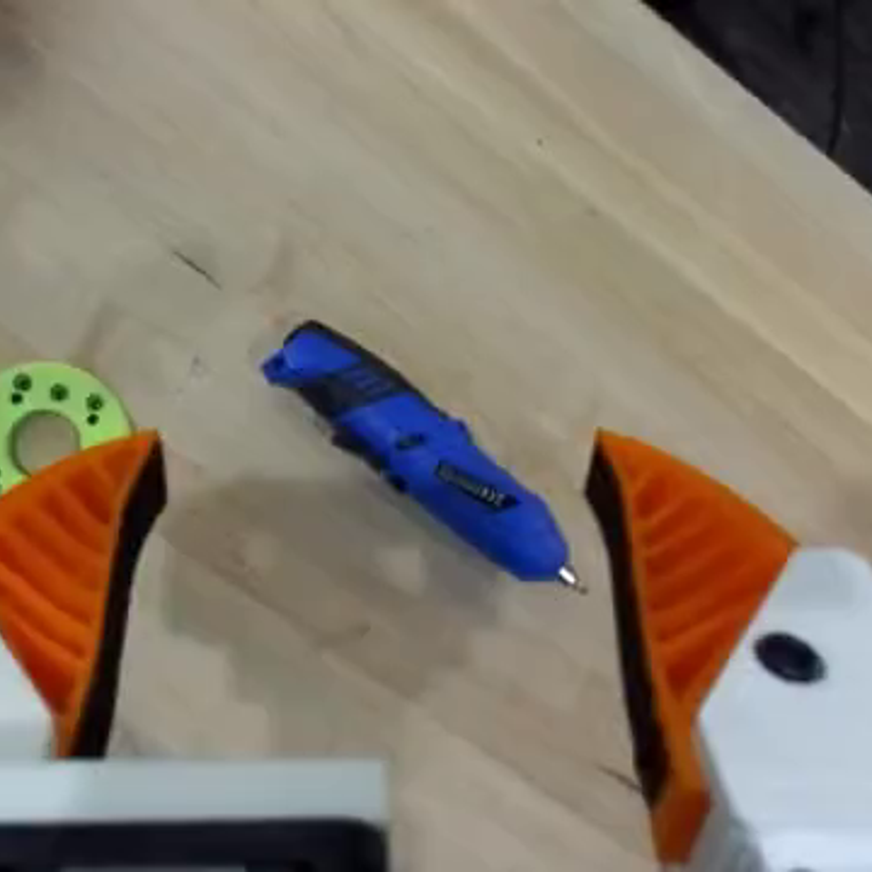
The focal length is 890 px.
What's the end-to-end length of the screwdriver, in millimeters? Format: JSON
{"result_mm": 203}
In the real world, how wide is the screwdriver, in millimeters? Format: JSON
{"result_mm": 53}
